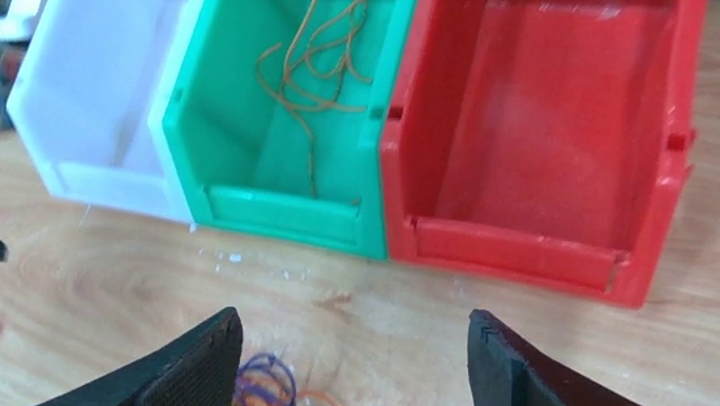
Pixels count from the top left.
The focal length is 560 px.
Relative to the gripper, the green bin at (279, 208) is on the left.
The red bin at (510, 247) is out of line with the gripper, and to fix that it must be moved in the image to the left.
